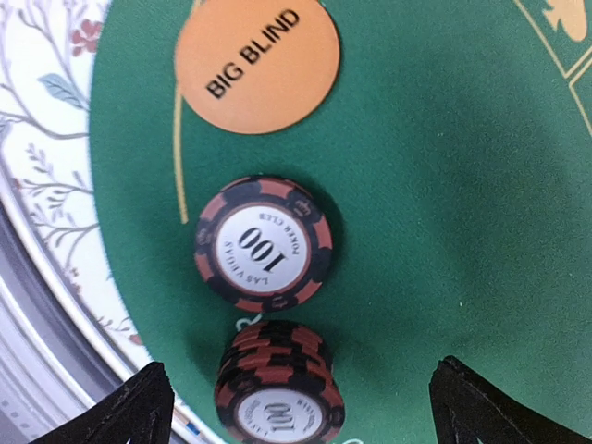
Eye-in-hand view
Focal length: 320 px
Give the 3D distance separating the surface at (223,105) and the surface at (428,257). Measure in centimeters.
About 8.1 centimeters.
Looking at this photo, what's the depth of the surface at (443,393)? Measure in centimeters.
About 8.6 centimeters.
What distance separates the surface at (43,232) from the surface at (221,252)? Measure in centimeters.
About 8.6 centimeters.
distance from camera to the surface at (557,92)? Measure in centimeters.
About 8.4 centimeters.
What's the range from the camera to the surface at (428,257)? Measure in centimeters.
About 9.9 centimeters.
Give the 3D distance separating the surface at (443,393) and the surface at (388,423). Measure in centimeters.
About 4.6 centimeters.
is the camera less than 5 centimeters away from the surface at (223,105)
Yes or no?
No.
